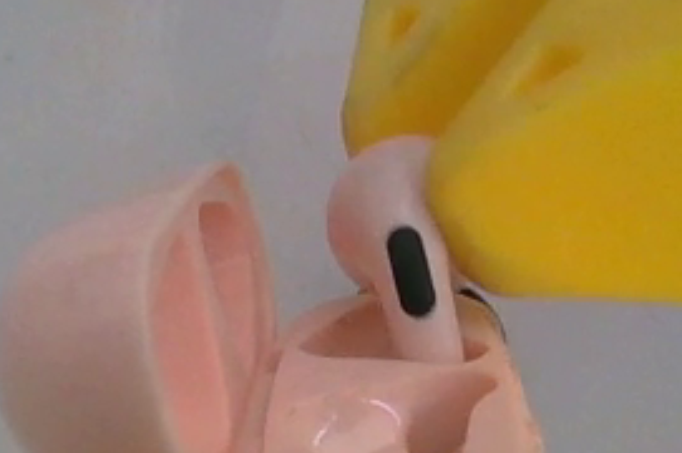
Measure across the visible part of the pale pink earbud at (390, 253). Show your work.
Real span ~ 1.8 cm
Endpoints: (372, 147), (409, 358)
Span in the image = sqrt((409 - 372)**2 + (358 - 147)**2) = 214 px
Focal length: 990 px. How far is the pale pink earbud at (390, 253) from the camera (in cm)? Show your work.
Depth = focal length * real span / span in the image = 990 * 1.8 / 214 = 8.3 cm
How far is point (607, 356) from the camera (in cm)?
34.2
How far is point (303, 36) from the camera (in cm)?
46.2
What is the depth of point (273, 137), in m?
0.388
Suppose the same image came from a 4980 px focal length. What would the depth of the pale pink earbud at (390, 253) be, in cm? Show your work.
Depth = focal length * real span / span in the image = 4980 * 1.8 / 214 = 41.9 cm
